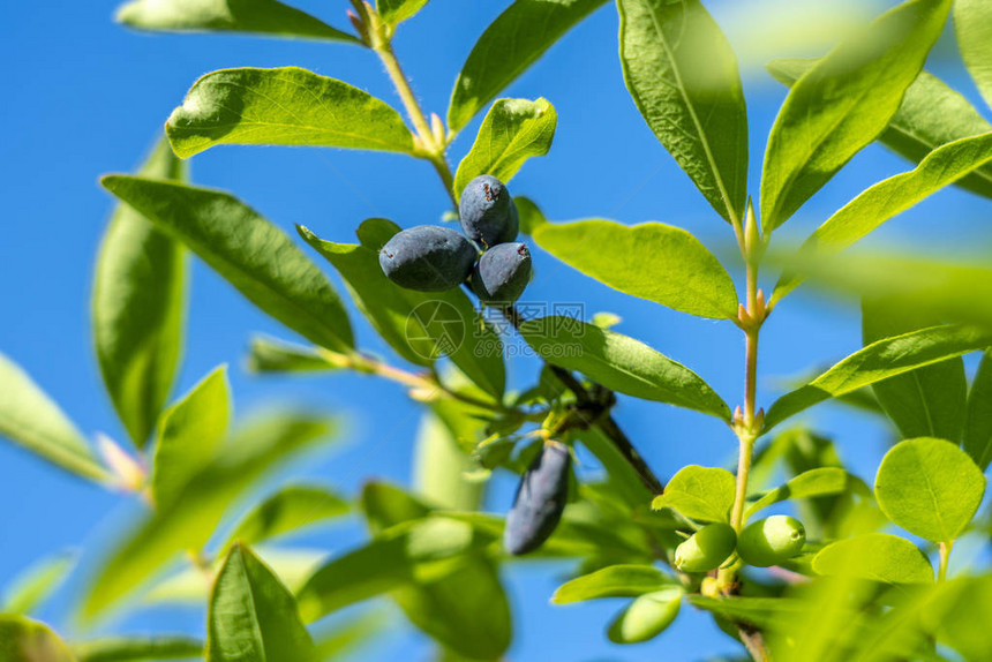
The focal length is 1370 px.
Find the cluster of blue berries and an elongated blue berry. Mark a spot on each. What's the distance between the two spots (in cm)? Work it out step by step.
Cluster of blue berries: pixel (461, 253), depth: about 21.7 cm
Elongated blue berry: pixel (427, 258), depth: about 21.1 cm
Difference across the image: about 0.5 cm
Depth difference = 21.7 - 21.1 = 0.6 cm
Distance = sqrt(difference across the image^2 + depth difference^2) = sqrt(0.5^2 + 0.6^2) = 0.8 cm
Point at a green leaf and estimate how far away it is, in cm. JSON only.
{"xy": [141, 308], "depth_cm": 27.4}
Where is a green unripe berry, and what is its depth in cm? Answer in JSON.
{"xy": [771, 540], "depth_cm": 19.8}
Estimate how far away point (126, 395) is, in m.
0.277
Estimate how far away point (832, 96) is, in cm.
18.6
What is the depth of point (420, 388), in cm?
26.9
